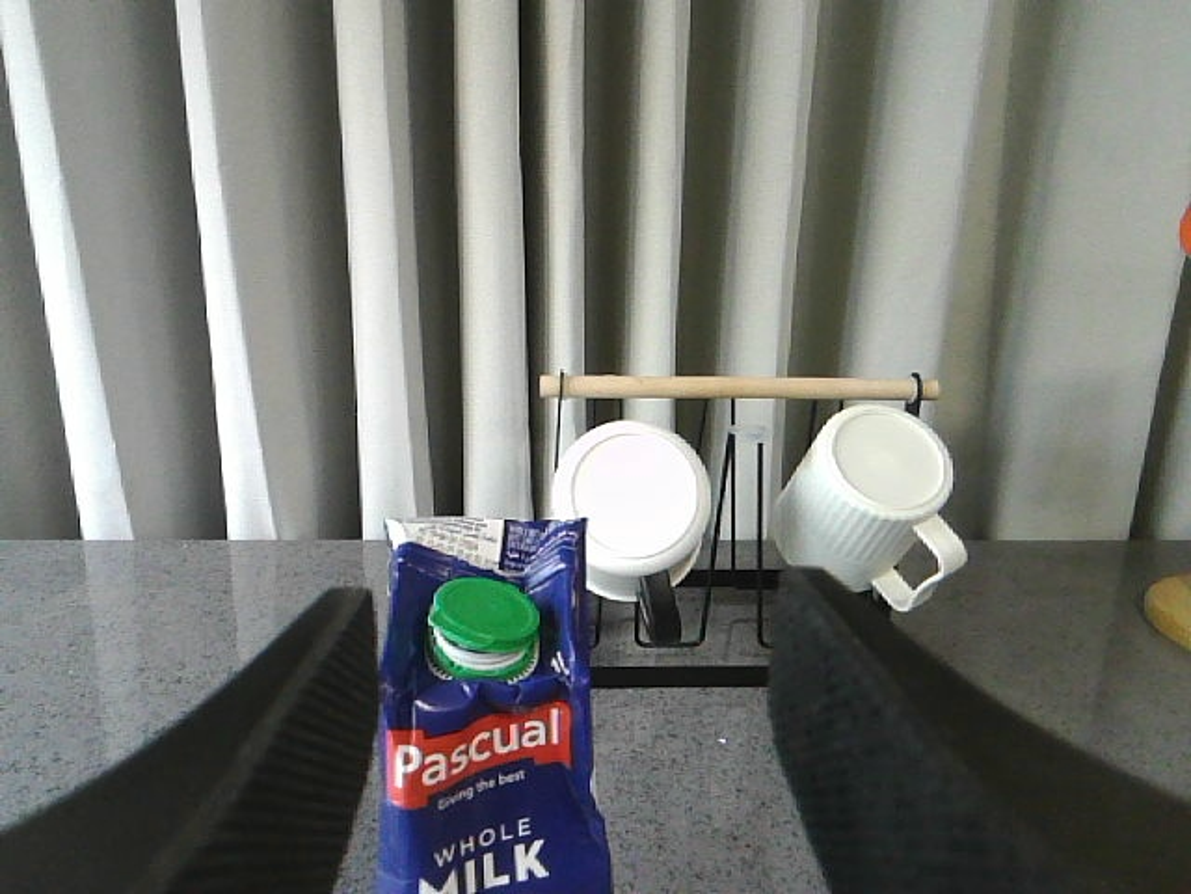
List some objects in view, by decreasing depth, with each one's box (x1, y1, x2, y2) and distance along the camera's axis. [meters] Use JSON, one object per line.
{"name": "black dish rack", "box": [542, 372, 938, 687], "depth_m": 0.633}
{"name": "white mug", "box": [770, 404, 968, 611], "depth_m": 0.496}
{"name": "white mug", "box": [551, 421, 711, 602], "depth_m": 0.482}
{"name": "blue milk carton", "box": [378, 520, 612, 894], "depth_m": 0.246}

